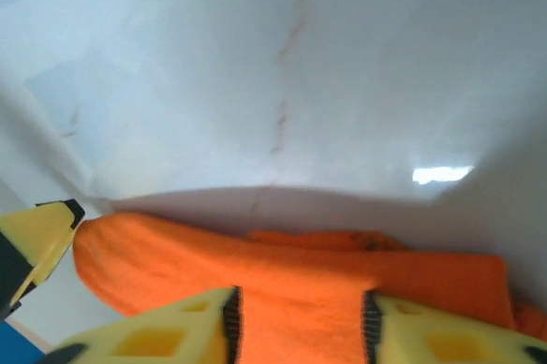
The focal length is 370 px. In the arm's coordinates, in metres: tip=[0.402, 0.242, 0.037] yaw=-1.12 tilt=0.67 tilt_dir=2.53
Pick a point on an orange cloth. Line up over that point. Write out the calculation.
Orange cloth: pixel (304, 283)
Where the gripper would land: (323, 277)
Offset right in the picture ≈ -0.005 m
Offset up in the picture ≈ -0.006 m
Picture right, in the arm's axes = (cos(yaw), sin(yaw)) = (cos(-1.12), sin(-1.12)) = (0.436, -0.900)
Picture up, in the arm's axes = (-sin(yaw), cos(yaw)) = (0.900, 0.436)
Move = offset right × picture right + offset up × picture up = -0.005 × (0.436, -0.900) + (-0.006) × (0.900, 0.436) = (-0.008, 0.002) m
New position = tip + move = (0.402, 0.242) + (-0.008, 0.002) = (0.394, 0.244) m
Distance to move = √((-0.008)² + 0.002²) = 0.008 m
Lined up before moving (within 0.02 m)? 0.008 < 0.02, so yes
